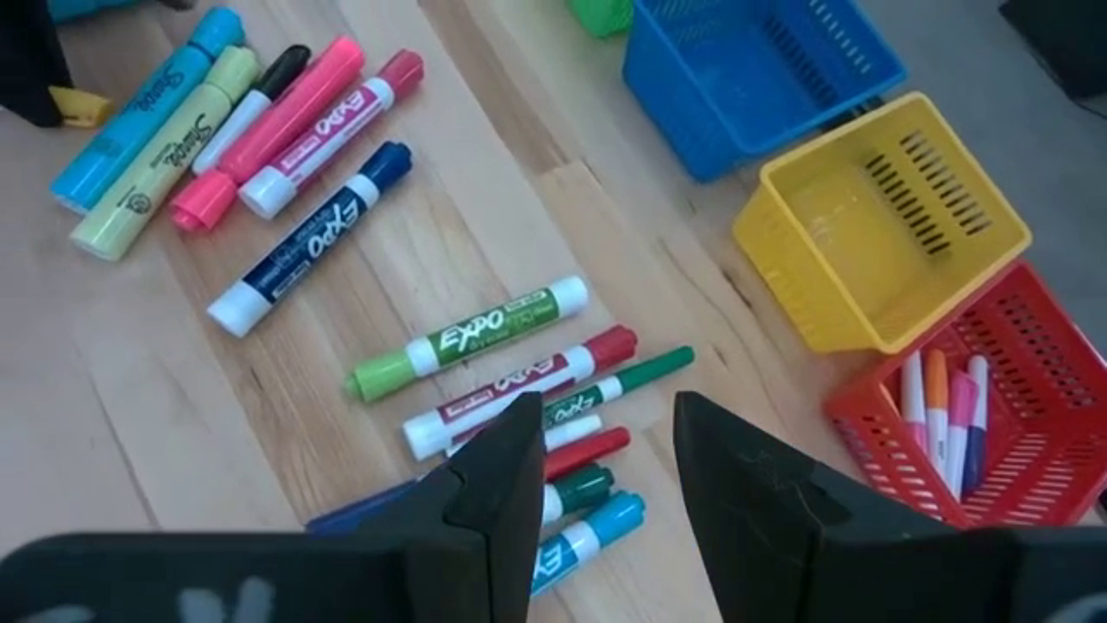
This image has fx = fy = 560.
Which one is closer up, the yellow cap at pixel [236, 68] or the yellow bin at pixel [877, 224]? the yellow cap
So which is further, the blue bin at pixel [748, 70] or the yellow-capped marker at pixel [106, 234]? the blue bin
